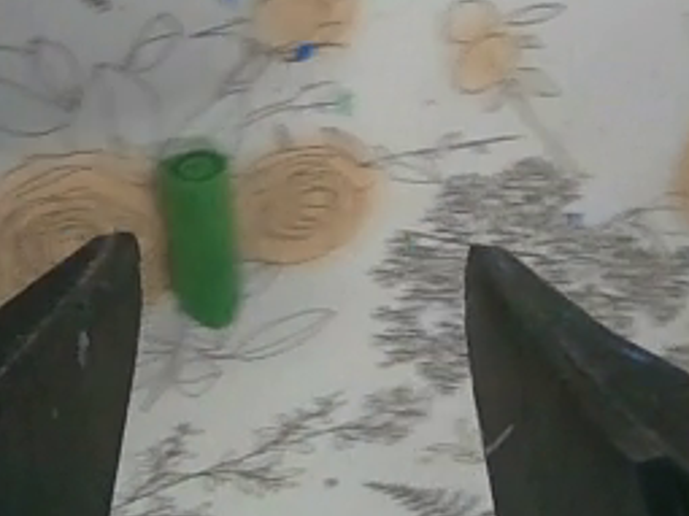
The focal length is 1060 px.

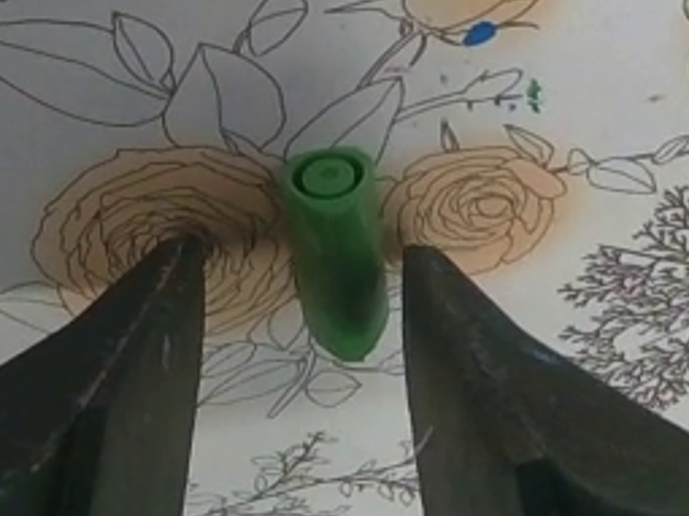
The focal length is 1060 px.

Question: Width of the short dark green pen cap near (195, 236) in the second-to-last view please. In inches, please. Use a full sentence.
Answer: The real-world width of the short dark green pen cap near (195, 236) in the second-to-last view is close to 0.5 inches.

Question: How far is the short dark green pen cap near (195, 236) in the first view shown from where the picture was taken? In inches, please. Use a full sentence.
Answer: Along the camera's viewing axis, the short dark green pen cap near (195, 236) in the first view shown is 7.2 inches out.

